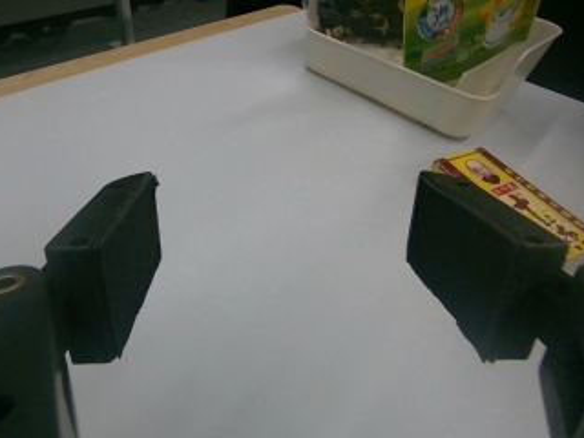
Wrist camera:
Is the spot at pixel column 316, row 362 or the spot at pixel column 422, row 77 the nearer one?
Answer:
The spot at pixel column 316, row 362.
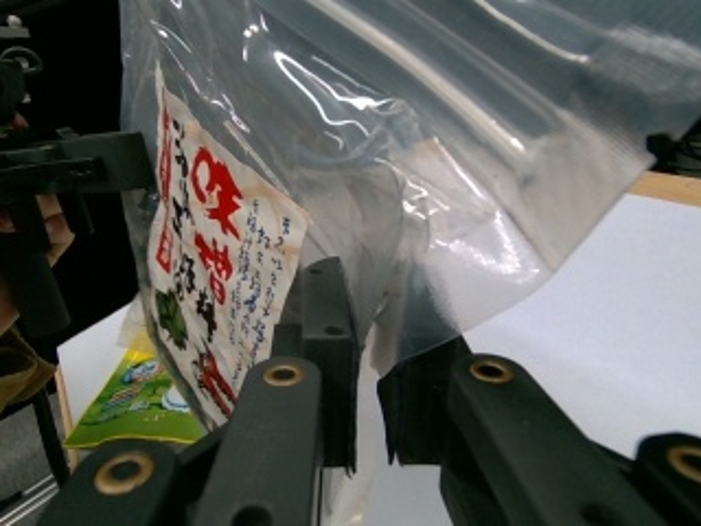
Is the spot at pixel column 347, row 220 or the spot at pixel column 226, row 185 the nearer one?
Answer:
The spot at pixel column 347, row 220.
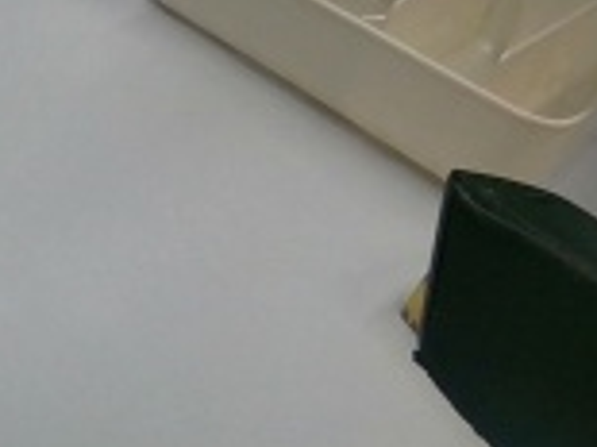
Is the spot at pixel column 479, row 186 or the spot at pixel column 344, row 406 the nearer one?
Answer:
The spot at pixel column 479, row 186.
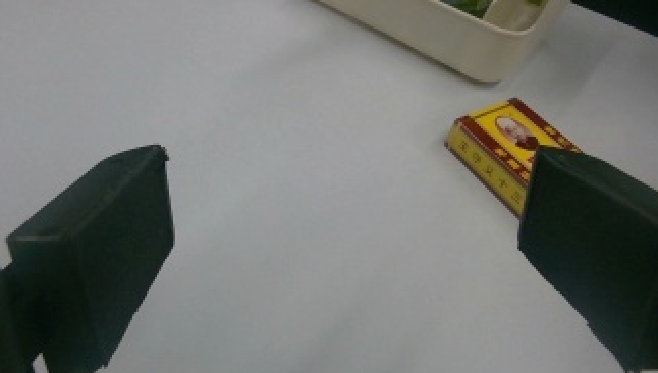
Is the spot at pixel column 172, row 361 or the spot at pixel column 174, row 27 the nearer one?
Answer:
The spot at pixel column 172, row 361.
